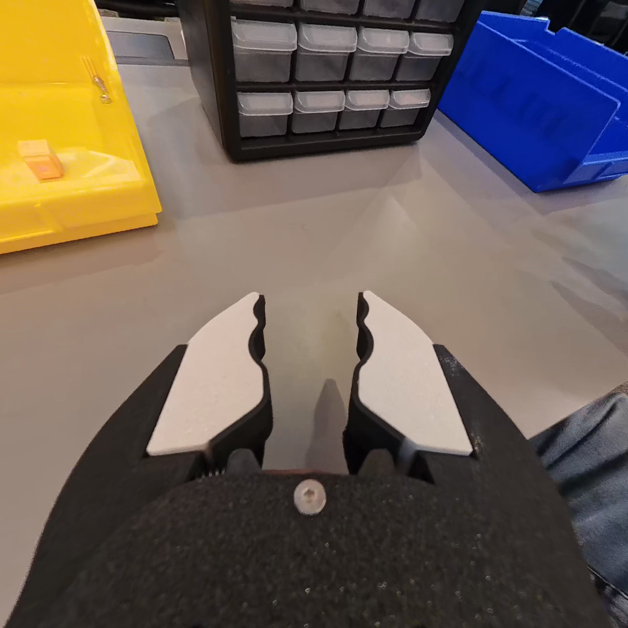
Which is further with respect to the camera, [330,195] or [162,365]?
[330,195]

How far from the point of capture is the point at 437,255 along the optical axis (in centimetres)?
25.7

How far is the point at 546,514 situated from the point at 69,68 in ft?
1.692

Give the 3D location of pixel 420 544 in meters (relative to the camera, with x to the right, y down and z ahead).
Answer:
(0.017, 0.038, 0.043)

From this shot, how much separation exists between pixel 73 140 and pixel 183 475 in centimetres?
35.6

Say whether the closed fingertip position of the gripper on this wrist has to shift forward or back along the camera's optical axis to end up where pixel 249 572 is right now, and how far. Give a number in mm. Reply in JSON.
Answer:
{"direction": "back", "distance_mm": 103}

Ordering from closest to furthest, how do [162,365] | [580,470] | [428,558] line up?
[428,558]
[162,365]
[580,470]

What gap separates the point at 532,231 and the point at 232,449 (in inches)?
14.96

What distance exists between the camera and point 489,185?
1.114ft

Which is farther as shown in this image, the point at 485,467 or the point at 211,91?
the point at 211,91

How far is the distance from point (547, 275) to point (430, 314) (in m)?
0.151

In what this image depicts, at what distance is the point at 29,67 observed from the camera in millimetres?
285

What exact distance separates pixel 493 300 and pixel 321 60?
0.274 m

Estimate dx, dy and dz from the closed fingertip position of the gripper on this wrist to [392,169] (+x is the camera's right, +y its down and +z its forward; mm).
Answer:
(99, -169, 182)

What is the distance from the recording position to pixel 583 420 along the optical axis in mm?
294

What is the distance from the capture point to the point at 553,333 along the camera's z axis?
0.748 ft

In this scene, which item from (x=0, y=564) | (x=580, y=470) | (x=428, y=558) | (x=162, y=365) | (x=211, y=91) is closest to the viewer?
(x=428, y=558)

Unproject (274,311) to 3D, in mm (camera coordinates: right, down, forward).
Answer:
(-30, -2, 199)

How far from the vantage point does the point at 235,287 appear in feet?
0.672

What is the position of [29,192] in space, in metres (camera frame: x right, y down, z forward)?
(-0.168, -0.072, 0.155)

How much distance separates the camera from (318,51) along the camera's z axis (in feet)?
0.755

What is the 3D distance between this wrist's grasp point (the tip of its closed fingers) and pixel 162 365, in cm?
8.0

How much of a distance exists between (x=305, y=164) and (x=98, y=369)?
27.9 centimetres

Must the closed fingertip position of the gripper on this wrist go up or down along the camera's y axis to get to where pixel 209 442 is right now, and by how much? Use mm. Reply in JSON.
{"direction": "down", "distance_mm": 40}

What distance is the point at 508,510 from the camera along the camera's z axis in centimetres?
5.1

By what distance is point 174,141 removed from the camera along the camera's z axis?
0.946ft
